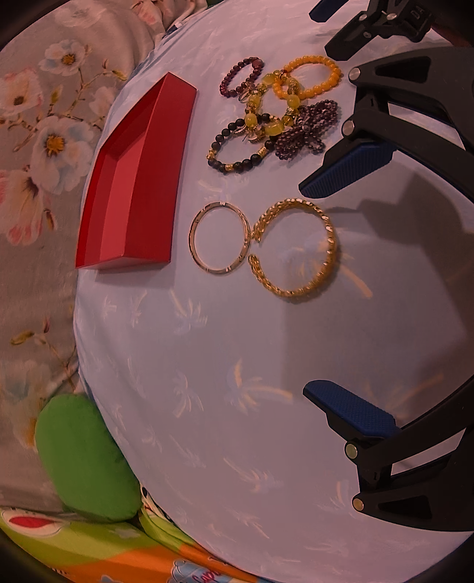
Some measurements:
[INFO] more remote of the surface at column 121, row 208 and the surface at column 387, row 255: The surface at column 121, row 208.
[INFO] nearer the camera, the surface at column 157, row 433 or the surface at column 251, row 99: The surface at column 251, row 99.
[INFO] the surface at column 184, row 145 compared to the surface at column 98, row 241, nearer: The surface at column 184, row 145.
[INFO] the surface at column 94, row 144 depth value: 43.0cm.
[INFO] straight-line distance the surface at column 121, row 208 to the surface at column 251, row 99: 24.6cm.
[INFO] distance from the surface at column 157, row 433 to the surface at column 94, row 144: 68.8cm.
